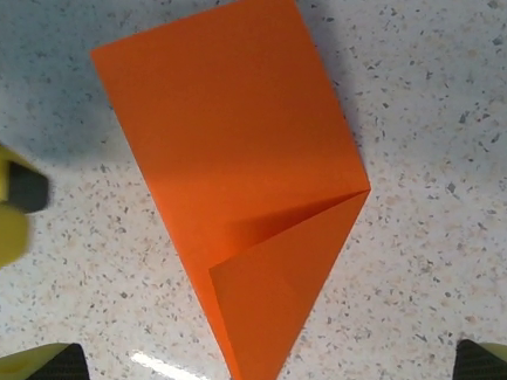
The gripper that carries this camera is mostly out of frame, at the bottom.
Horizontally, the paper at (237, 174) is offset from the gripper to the left.
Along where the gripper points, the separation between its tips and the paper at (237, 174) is 124 mm.
